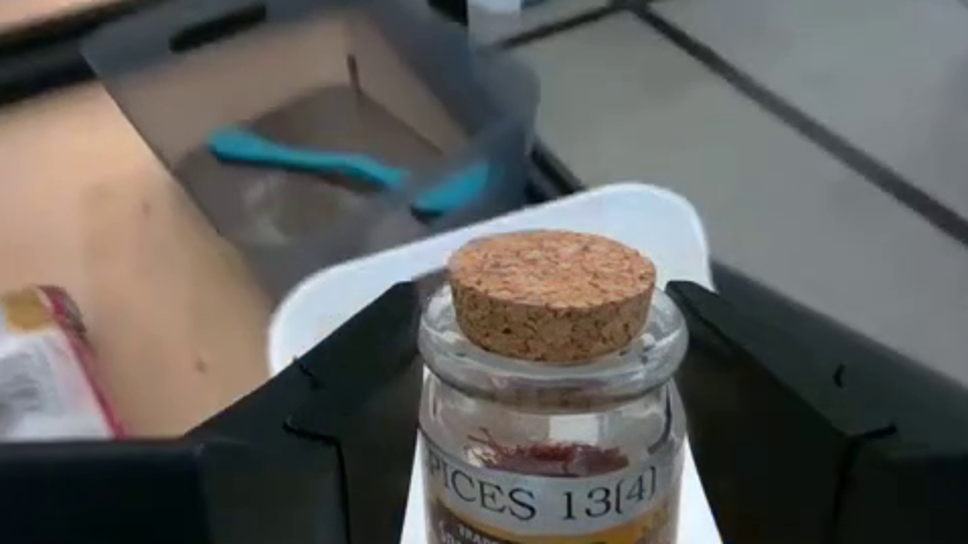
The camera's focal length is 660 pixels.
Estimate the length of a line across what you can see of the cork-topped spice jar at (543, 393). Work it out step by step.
Real size ≈ 3.5 cm
Opposite edges: (424, 393), (677, 393)
Apparent size = 677 − 424 = 253 px
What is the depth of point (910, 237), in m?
1.381
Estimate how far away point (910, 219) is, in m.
1.418
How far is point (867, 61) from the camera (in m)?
1.841
